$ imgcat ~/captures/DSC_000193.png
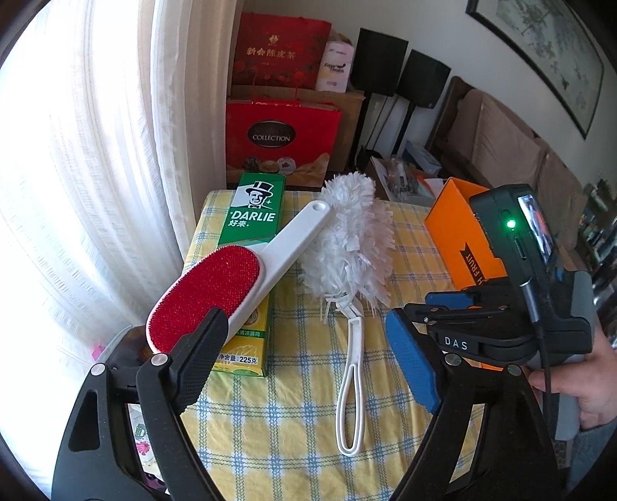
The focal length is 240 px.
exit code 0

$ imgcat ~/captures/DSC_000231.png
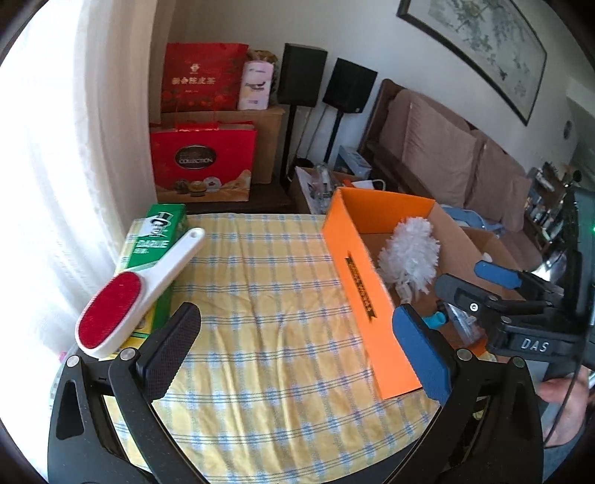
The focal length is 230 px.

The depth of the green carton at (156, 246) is 254 mm.
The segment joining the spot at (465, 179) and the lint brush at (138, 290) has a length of 1383 mm.
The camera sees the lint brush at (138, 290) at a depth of 182 mm.
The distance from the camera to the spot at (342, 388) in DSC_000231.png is 218 mm.
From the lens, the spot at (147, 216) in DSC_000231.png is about 286 mm away.
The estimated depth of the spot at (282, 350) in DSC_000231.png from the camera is 241 mm.
